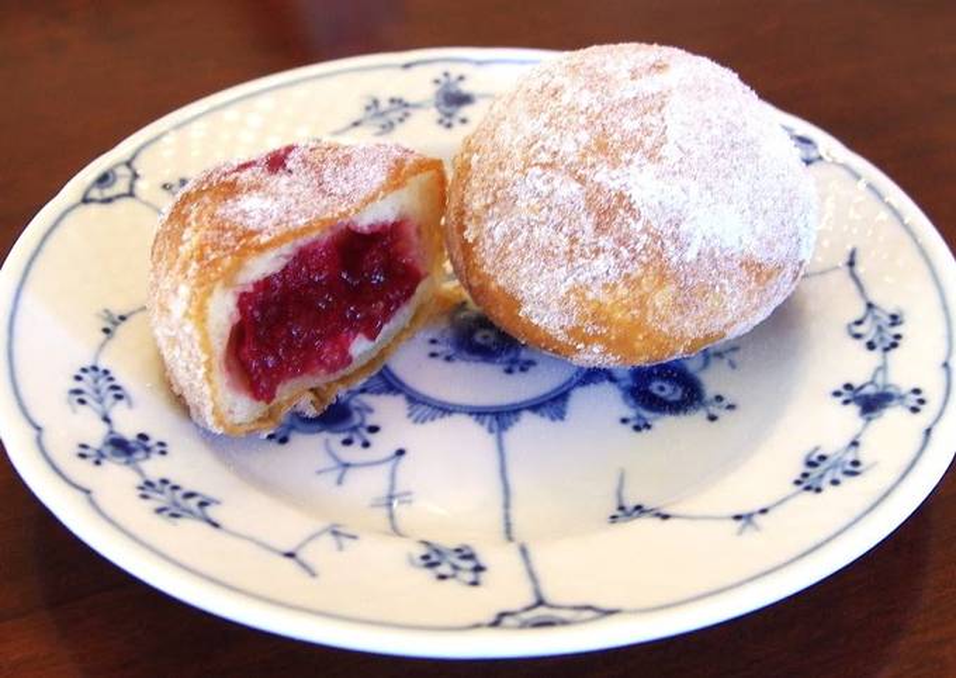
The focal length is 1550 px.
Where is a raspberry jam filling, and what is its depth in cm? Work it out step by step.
Position in the image: (322, 304)
Endpoints: (234, 370), (414, 235)
Apparent size = √((414 − 234)² + (370 − 235)²) = 225 px
Actual size ≈ 4.6 cm
Depth = focal length × actual size / apparent size = 1550 × 4.6 / 225 = 31.7 cm
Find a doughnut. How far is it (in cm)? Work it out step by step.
Position in the image: (629, 207)
Endpoints: (446, 213), (814, 201)
Apparent size = √((814 − 446)² + (213 − 201)²) = 368 px
Actual size ≈ 7.3 cm
Depth = focal length × actual size / apparent size = 1550 × 7.3 / 368 = 30.7 cm
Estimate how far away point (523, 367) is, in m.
0.332
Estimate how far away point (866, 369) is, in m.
0.310
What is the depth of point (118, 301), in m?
0.325
